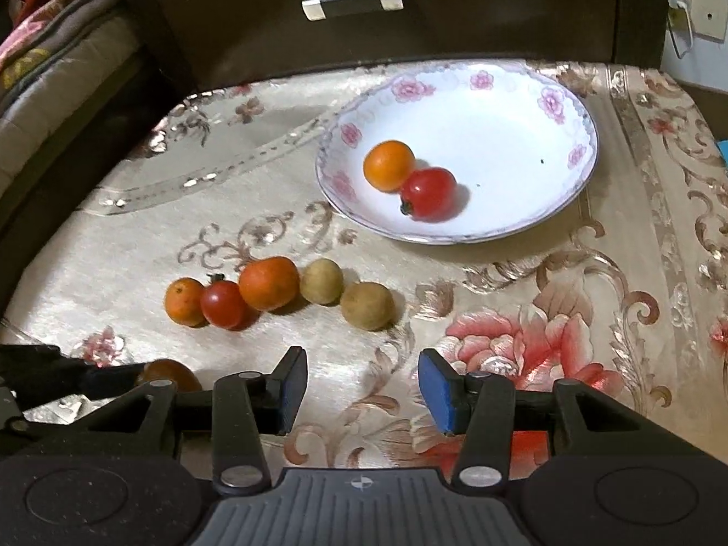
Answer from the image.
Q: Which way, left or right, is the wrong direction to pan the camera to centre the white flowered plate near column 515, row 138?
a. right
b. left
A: b. left
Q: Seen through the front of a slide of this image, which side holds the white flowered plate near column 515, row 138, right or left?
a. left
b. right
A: b. right
